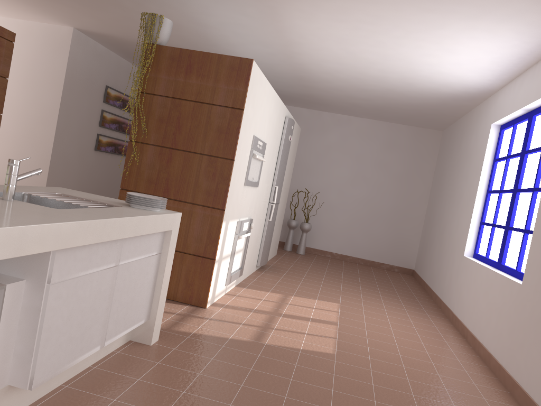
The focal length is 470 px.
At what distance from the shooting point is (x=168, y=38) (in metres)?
3.83

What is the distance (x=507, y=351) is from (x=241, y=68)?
288 centimetres

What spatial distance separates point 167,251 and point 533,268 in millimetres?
2446

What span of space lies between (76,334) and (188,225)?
1.81 meters

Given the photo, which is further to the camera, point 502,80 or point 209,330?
point 502,80

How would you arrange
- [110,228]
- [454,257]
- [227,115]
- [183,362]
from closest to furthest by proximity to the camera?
[110,228], [183,362], [227,115], [454,257]

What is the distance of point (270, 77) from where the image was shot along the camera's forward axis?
643cm

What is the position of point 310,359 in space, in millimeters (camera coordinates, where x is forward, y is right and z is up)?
(3050, 263, -1020)

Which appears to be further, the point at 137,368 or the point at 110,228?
the point at 137,368

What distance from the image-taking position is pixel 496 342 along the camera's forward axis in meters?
3.59

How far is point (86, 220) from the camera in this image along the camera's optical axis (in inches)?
71.4

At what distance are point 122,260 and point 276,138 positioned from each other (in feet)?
10.9

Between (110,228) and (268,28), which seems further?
(268,28)

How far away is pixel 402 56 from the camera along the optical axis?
445 centimetres

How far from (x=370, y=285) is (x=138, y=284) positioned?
14.2 feet

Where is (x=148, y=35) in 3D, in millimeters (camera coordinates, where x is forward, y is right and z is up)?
(3733, -975, 1332)

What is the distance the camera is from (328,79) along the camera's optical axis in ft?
19.2

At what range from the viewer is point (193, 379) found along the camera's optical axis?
2.43 m

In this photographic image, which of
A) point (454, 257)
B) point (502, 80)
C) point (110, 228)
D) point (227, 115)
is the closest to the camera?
point (110, 228)

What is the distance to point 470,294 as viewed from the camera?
4515 mm

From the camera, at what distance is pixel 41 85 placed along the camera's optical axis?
584 centimetres

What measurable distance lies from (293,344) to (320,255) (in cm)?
503

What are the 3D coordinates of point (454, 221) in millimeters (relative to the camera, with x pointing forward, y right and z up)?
(5765, 2266, -231)
